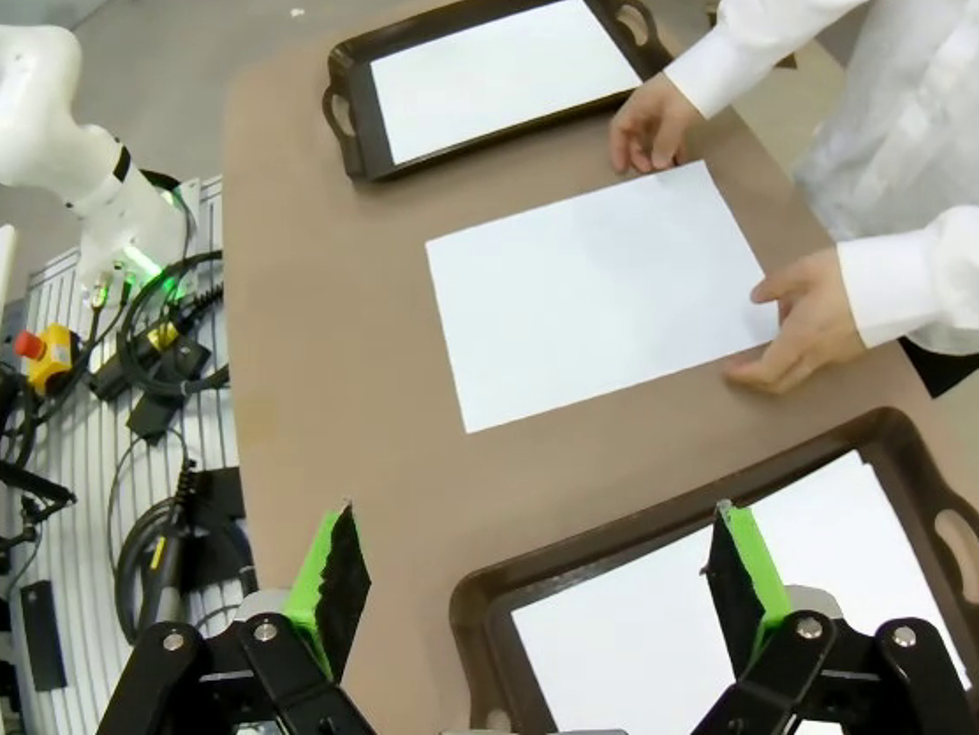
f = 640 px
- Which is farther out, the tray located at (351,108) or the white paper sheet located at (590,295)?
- The tray
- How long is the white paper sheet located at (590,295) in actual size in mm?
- Approx. 293 millimetres
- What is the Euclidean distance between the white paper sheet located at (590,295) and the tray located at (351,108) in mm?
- Approx. 406 millimetres
